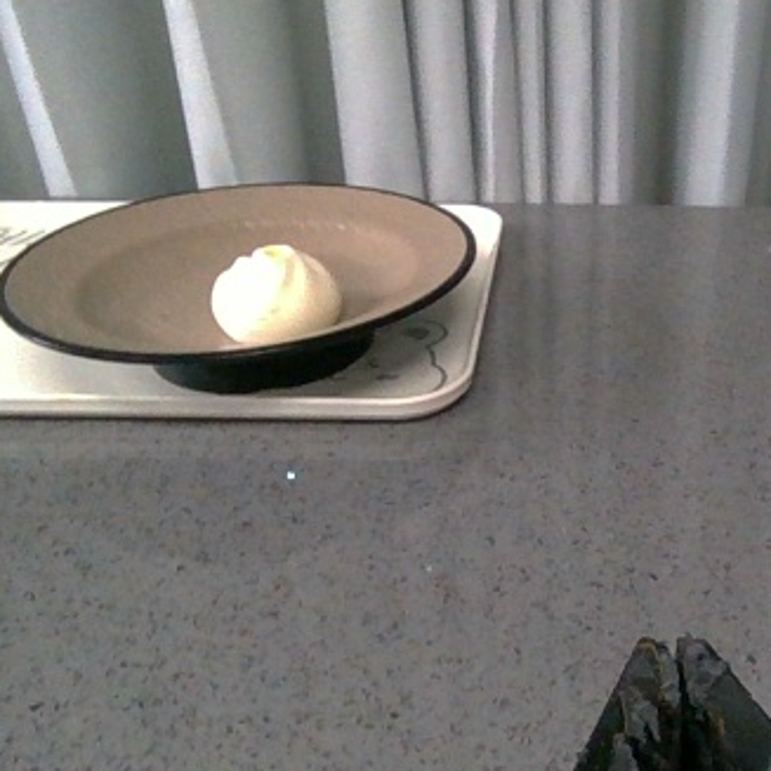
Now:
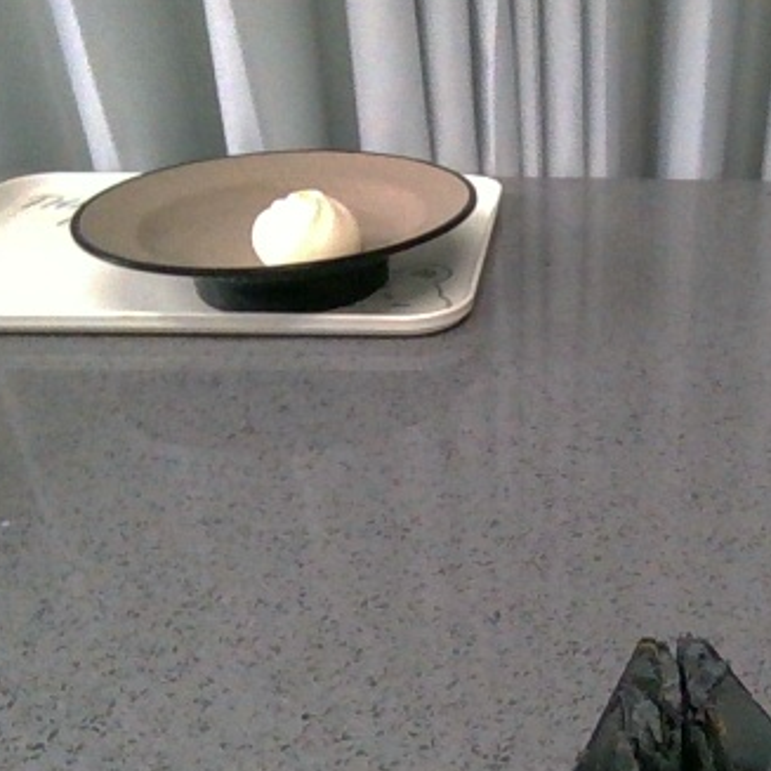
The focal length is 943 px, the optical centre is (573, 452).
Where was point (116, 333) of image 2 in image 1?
[51, 417]
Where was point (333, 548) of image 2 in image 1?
[299, 749]
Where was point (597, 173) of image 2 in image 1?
[608, 199]
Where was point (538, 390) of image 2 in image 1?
[551, 498]
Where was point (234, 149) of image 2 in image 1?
[201, 174]
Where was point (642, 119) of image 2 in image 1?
[658, 136]
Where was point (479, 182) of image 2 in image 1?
[477, 222]
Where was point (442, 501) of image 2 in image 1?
[436, 670]
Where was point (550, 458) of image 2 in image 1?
[569, 603]
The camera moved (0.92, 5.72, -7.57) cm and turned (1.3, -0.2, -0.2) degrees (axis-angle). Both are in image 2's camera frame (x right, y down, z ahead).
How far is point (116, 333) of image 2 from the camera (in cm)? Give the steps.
In image 1: (51, 417)
Lens distortion: small
With the camera's turn undone = (51, 417) rotated by (-1.3, 0.2, 0.2) degrees = (56, 437)
Parallax in y = 437 - 333 = 104 px
Pixels from centre = 437 - 452 = -15 px
Depth = (focal length * move down - pixels from centre * move ahead) / parallax = (943 * 5.72 - (-15) * (-7.57)) / 104 = (5393.96 - 113.55) / 104 = 5280.41 / 104 = 50.8 cm
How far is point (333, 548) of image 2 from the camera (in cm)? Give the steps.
In image 1: (299, 749)
Lens distortion: small
With the camera's turn undone = (299, 749) rotated by (-1.3, 0.2, 0.2) degrees = (299, 771)
Parallax in y = 771 - 548 = 223 px
Pixels from centre = 771 - 452 = 319 px
Depth = (focal length * move down - pixels from centre * move ahead) / parallax = (943 * 5.72 - 319 * (-7.57)) / 223 = (5393.96 - (-2414.83)) / 223 = 7808.79 / 223 = 35.0 cm
